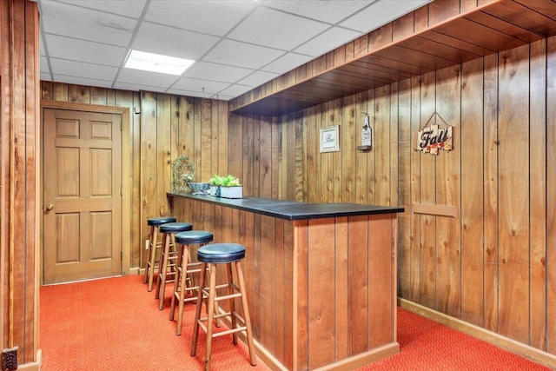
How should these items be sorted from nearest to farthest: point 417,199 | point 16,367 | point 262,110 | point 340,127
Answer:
point 16,367, point 417,199, point 340,127, point 262,110

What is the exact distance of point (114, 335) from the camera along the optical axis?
284 cm

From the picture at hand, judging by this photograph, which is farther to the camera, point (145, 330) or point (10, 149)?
point (145, 330)

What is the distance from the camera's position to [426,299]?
10.7ft

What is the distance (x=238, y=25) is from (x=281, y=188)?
3266 millimetres

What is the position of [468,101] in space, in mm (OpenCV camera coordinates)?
(1576, -697, 2889)

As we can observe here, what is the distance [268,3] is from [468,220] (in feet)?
7.59

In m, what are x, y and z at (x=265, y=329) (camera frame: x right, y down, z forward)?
(-0.09, 1.02, 2.47)

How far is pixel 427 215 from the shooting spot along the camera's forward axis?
326cm

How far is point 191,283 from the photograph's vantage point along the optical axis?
12.8ft

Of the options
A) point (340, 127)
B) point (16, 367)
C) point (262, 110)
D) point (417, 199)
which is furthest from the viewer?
point (262, 110)

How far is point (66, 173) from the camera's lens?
4.35m

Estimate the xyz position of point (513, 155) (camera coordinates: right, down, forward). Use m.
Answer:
(1.75, -0.22, 2.59)

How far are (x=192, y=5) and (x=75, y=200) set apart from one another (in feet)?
10.3

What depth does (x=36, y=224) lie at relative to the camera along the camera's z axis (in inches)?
90.2

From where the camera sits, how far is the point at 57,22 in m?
2.64

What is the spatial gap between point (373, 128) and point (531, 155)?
62.3 inches

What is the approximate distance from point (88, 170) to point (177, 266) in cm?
216

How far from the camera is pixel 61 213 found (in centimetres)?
433

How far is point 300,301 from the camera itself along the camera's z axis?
7.09ft

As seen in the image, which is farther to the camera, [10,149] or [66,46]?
[66,46]

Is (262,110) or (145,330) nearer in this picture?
(145,330)

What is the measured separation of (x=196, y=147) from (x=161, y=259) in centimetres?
192
